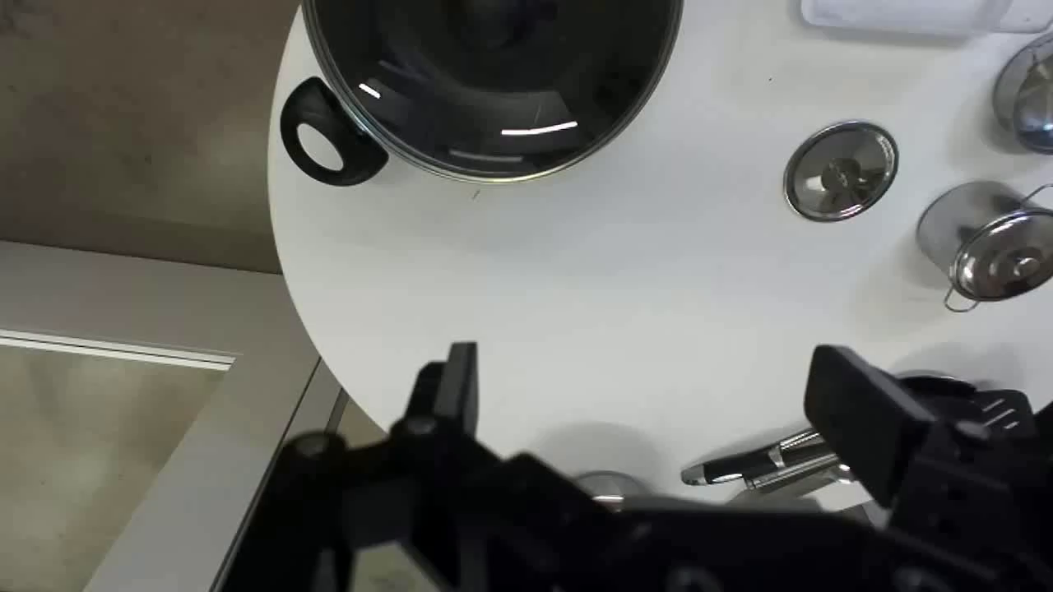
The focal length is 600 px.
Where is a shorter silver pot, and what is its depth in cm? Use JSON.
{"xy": [985, 233], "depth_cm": 52.5}
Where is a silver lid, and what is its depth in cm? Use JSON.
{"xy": [839, 175], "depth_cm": 56.4}
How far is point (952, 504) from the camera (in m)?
0.090
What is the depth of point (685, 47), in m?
0.509
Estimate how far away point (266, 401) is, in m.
1.191
